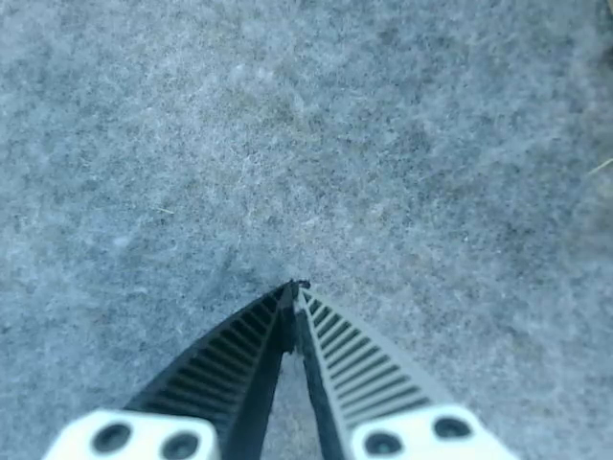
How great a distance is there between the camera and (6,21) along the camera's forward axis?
6.15 inches

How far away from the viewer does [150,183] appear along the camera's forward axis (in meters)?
0.144

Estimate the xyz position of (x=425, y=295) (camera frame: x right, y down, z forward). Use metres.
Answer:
(0.036, 0.019, 0.131)

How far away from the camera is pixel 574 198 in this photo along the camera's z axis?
13.0cm

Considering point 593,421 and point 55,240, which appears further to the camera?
point 55,240

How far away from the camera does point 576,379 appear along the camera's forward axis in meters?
0.125

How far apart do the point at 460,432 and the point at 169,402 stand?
5.3 cm

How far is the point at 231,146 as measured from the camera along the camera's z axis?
0.466 feet

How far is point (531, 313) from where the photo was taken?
12.8 centimetres

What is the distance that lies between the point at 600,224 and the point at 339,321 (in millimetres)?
85

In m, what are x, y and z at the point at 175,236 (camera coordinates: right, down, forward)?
(-0.042, 0.002, 0.141)

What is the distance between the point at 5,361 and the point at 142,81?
0.104 metres

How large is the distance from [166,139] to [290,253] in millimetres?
57

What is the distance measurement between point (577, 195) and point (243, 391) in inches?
4.37

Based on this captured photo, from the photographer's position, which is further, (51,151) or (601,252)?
(51,151)

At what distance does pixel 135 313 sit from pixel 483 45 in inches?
5.50

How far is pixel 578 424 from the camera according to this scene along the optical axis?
123 mm

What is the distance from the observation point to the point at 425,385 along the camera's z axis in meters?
0.082

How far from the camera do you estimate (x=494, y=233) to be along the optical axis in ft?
0.429

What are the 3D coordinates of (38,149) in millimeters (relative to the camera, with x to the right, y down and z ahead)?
(-92, -28, 149)
